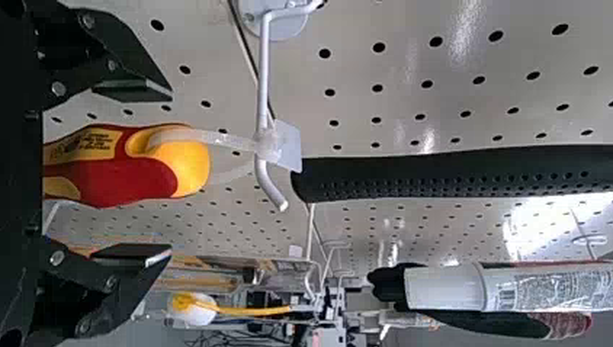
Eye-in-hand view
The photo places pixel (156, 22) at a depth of 16.1 cm.
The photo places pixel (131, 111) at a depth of 21.9 cm.
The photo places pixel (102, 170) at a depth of 10.5 cm.
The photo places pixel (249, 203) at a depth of 34.1 cm.
